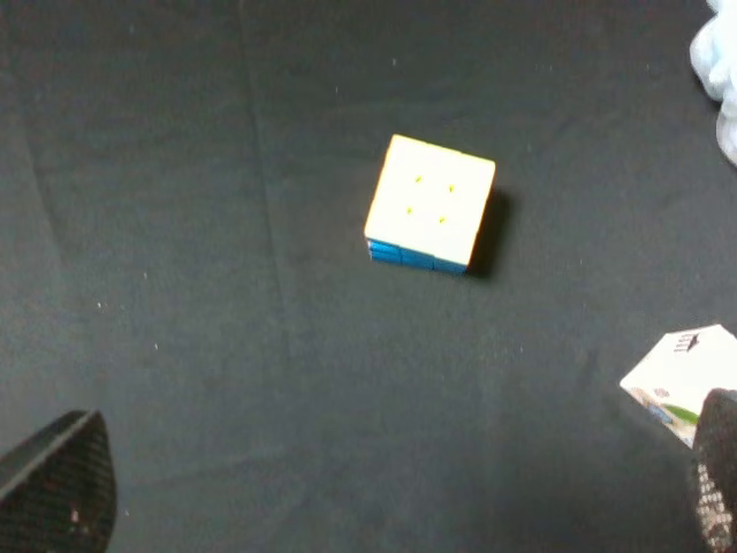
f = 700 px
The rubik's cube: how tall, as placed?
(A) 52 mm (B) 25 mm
(A) 52 mm
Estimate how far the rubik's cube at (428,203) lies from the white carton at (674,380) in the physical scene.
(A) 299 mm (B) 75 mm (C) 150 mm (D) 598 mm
(C) 150 mm
